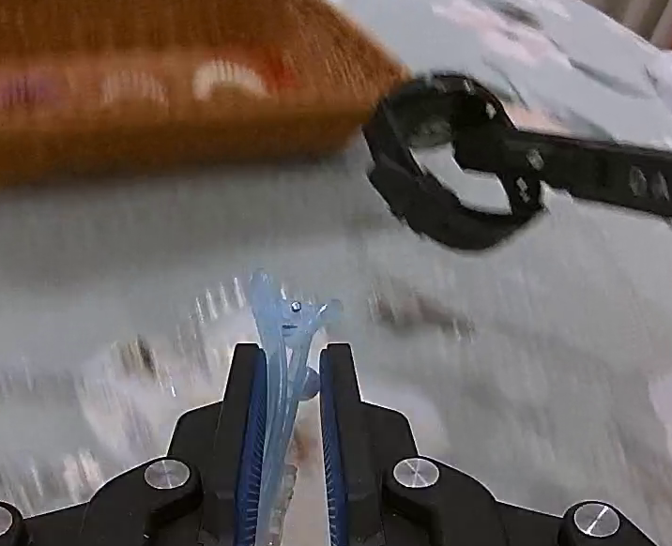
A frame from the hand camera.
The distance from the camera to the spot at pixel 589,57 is 79.0 centimetres.
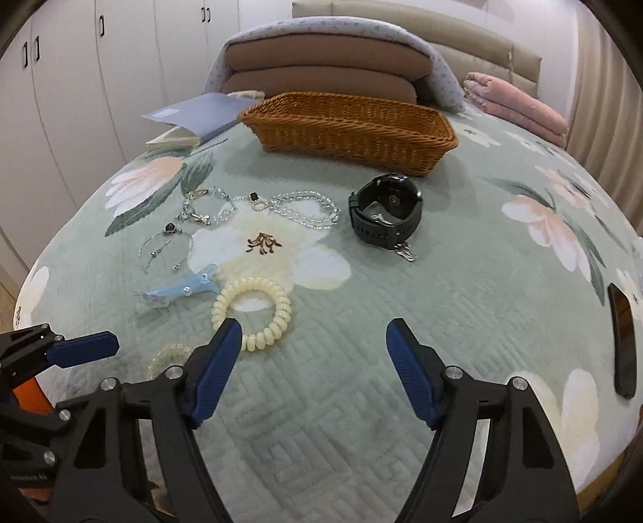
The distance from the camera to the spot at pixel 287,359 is 13.8 centimetres.
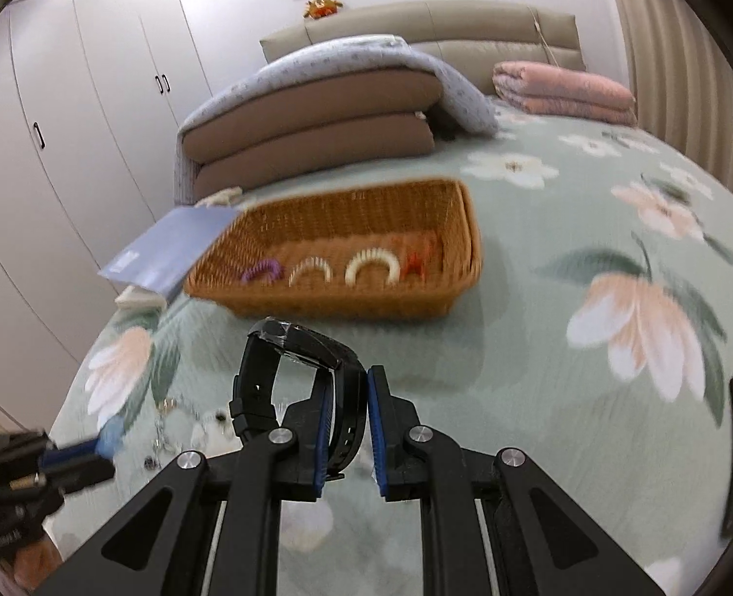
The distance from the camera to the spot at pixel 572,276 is 25.8 centimetres.
